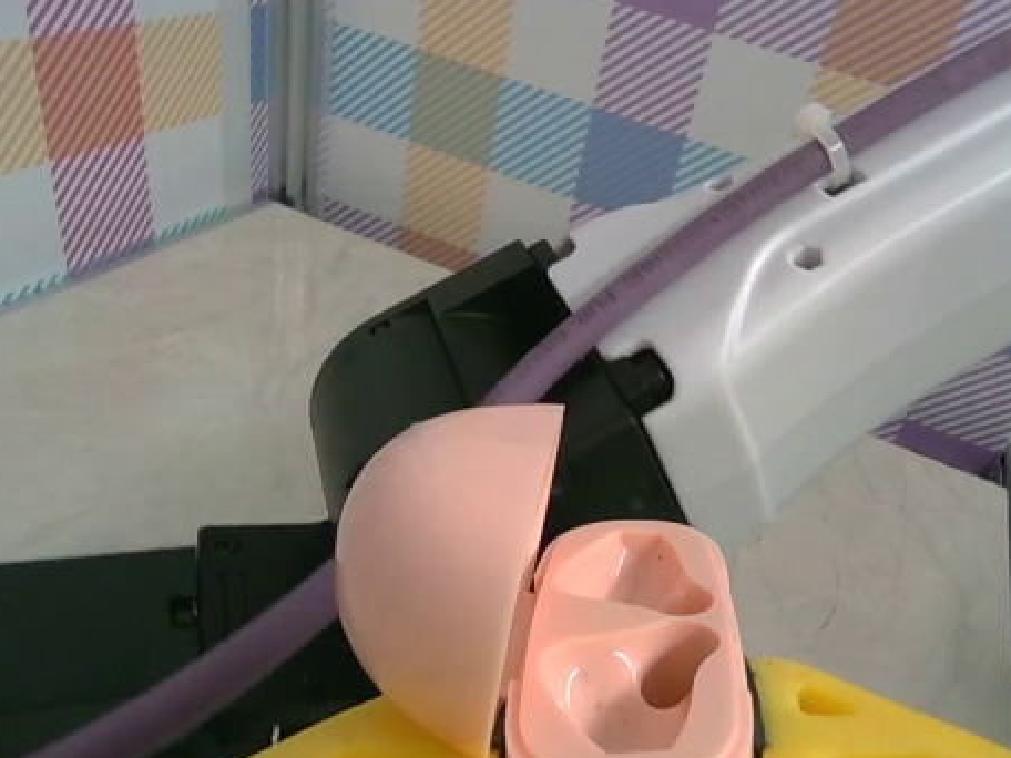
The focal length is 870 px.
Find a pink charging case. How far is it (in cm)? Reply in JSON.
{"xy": [608, 648], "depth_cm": 7.8}
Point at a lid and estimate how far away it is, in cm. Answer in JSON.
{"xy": [442, 519], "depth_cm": 8.0}
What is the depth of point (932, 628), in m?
0.545
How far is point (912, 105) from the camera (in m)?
0.174
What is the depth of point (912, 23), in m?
0.646
